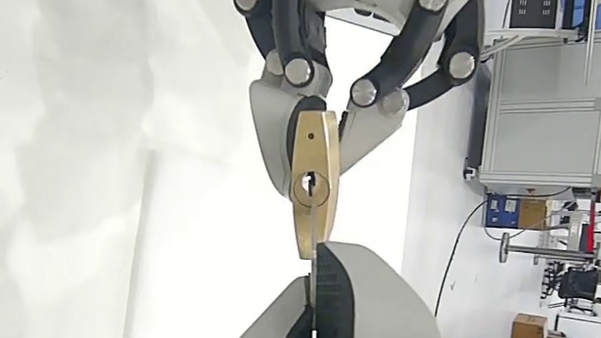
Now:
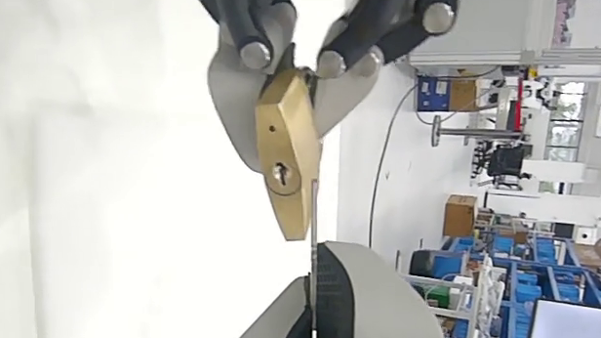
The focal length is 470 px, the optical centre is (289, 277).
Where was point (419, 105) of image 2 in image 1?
[487, 220]
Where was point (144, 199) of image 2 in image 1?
[225, 238]
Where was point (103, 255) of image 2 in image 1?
[184, 278]
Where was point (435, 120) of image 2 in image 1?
[504, 236]
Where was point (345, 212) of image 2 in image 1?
hidden
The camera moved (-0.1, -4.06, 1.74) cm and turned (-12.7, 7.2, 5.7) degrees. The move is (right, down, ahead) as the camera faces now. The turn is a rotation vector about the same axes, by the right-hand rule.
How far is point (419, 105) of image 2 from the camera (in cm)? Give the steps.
In image 1: (487, 220)
Lens distortion: small
Corrected for the turn = (487, 220) rotated by (12.7, -7.2, -5.7) degrees = (418, 97)
Parallax in y = 97 - 105 = -8 px, too small to triangulate
Depth by eye ~ 332.2 cm
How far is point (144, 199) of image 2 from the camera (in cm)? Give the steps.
In image 1: (225, 238)
Lens distortion: small
Corrected for the turn = (225, 238) rotated by (12.7, -7.2, -5.7) degrees = (150, 137)
Parallax in y = 137 - 199 = -62 px
Pixels from centre = 137 - 277 = -140 px
Depth = (focal length * move down - pixels from centre * move ahead) / parallax = (470 * (-4.06) - (-140) * 1.74) / (-62) = (-1908.2 - (-243.6)) / (-62) = -1664.6 / (-62) = 26.8 cm
